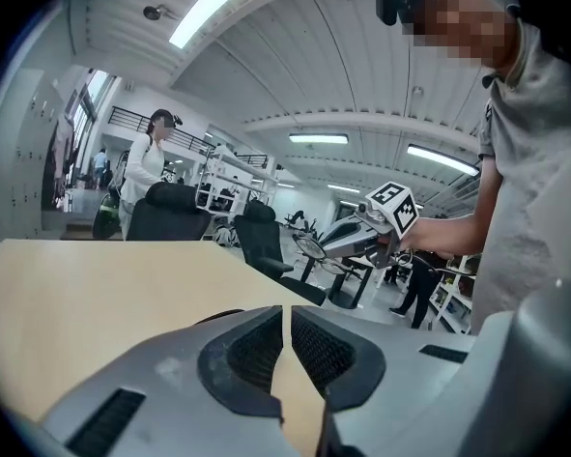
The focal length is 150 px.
closest between the point at (270,142) and the point at (248,130) = The point at (248,130).
the point at (415,157) z distance from camera = 2.24 m.
est. distance the point at (236,124) to the point at (415,157) = 4.06 m.
distance from camera to the point at (160,265) = 0.40 m.
the point at (236,124) depth from viewpoint = 3.07 m.
